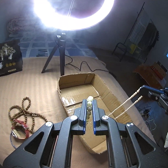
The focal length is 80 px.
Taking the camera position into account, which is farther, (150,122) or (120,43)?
(120,43)

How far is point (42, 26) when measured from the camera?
0.657 meters

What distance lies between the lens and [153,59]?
1924mm

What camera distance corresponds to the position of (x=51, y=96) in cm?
27.4

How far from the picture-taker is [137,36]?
4.418ft

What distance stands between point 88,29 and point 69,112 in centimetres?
164.2

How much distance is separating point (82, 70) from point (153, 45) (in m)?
2.399

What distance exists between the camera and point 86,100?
11.7cm

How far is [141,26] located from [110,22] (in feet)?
2.512

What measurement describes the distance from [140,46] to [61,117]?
244.7cm

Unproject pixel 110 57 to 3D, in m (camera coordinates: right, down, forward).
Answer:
(0.568, -0.589, 1.628)

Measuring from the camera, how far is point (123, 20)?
1.276m

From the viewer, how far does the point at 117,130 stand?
0.190 feet

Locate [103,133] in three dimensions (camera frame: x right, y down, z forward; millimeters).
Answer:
(18, 49, 67)

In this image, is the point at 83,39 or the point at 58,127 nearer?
the point at 58,127

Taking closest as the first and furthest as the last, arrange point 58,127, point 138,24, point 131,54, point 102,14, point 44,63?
1. point 58,127
2. point 102,14
3. point 44,63
4. point 138,24
5. point 131,54

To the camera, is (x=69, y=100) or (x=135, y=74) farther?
(x=135, y=74)

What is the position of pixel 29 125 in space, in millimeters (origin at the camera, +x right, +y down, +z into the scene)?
(-167, 126, 176)

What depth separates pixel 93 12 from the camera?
0.186 metres

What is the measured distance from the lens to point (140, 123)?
0.289 metres

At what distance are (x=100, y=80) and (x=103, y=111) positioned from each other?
0.238 m

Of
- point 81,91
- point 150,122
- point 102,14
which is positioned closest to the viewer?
point 102,14

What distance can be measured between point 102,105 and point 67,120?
0.251m
